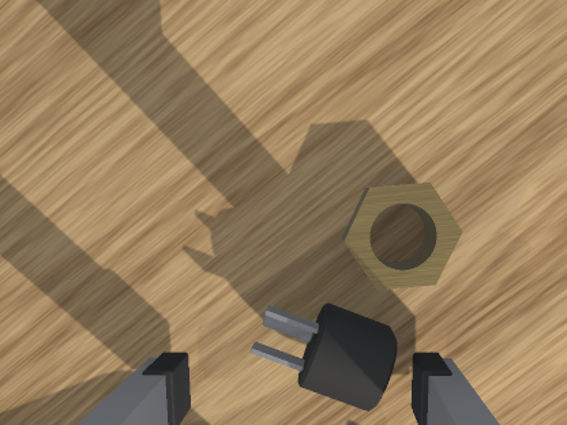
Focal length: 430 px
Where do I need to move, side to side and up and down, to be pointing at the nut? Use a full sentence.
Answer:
To point right at the nut, I need to shift 4.2 centimeters right and 4.6 centimeters up.
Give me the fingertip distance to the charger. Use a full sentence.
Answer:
Right now, the charger is 3.2 centimeters from the gripper tips.
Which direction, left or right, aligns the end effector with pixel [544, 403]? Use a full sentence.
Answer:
With the gripper as reference, pixel [544, 403] sits to the right.
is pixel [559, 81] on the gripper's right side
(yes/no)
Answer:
Yes.
